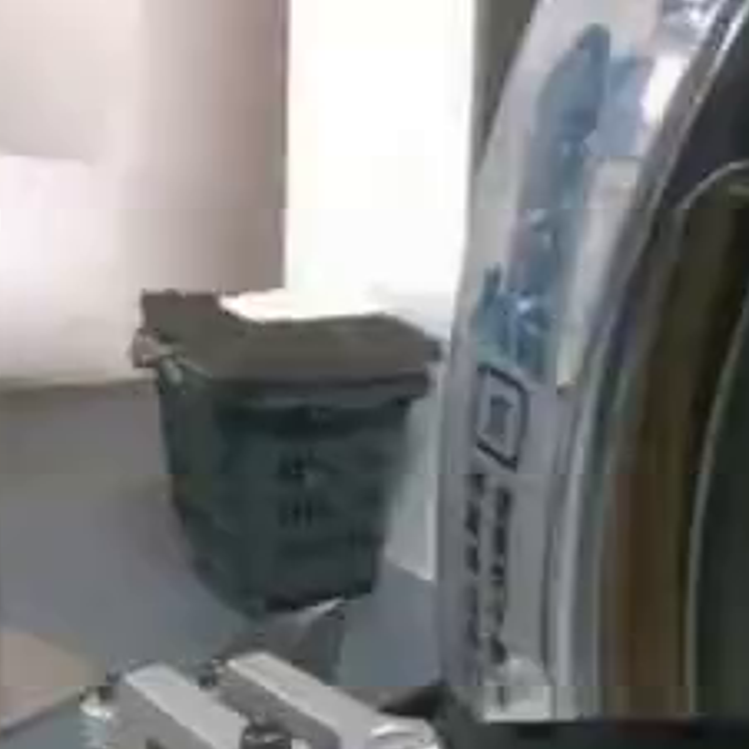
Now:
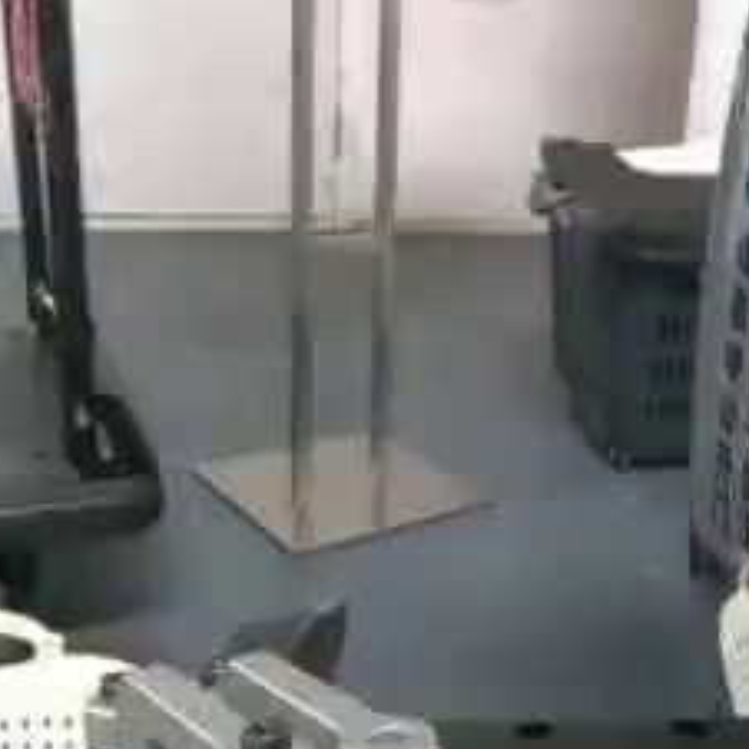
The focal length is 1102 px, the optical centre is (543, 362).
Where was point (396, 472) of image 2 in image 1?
[8, 661]
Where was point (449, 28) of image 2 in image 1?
[23, 182]
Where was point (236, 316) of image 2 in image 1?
out of view
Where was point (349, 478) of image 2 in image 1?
out of view
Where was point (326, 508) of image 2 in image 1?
out of view
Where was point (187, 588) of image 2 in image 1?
out of view
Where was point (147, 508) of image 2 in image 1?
out of view
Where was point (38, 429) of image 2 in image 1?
out of view
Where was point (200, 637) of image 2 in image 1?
out of view
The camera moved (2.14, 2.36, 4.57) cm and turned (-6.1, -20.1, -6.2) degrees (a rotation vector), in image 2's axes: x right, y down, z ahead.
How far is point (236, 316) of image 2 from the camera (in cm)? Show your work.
Same point in image 1: out of view, so can't triangulate
Estimated depth ≈ 218.6 cm
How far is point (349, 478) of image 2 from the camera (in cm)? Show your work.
Same point in image 1: out of view, so can't triangulate
Estimated depth ≈ 147.2 cm
